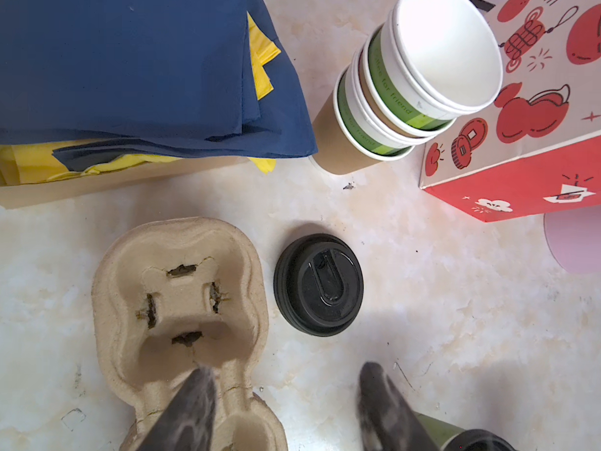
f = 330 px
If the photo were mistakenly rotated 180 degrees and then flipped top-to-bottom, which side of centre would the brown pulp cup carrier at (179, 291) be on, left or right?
right
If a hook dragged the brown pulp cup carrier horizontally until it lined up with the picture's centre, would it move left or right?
right
